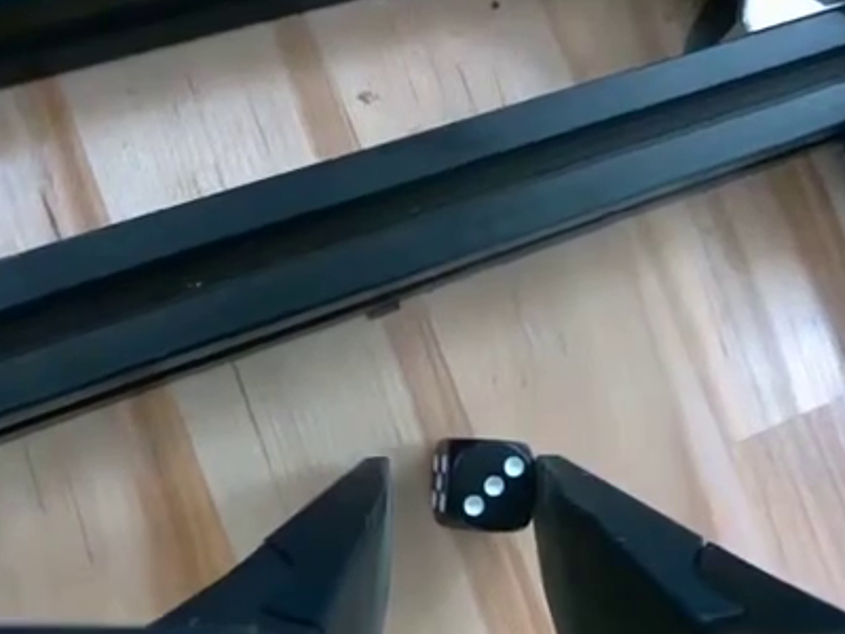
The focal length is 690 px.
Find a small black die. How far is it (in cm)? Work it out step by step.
Location: (480, 468)
Endpoints: (483, 440), (483, 529)
Size in the image = 529 - 440 = 89 px
Actual size ≈ 1.4 cm
Distance = focal length * actual size / size in the image = 690 * 1.4 / 89 = 10.9 cm
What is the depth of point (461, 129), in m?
0.10
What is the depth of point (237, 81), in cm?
11.9
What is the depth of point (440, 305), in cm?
12.0
